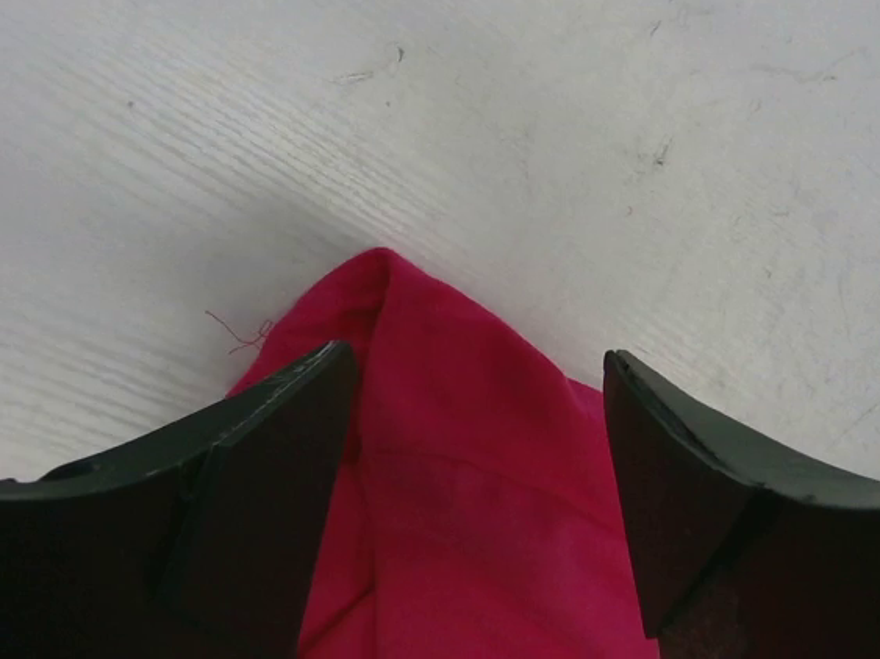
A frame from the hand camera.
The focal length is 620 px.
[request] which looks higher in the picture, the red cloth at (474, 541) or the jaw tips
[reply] the jaw tips
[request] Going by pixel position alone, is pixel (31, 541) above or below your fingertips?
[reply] below
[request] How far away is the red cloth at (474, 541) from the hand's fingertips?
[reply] about 3.1 inches
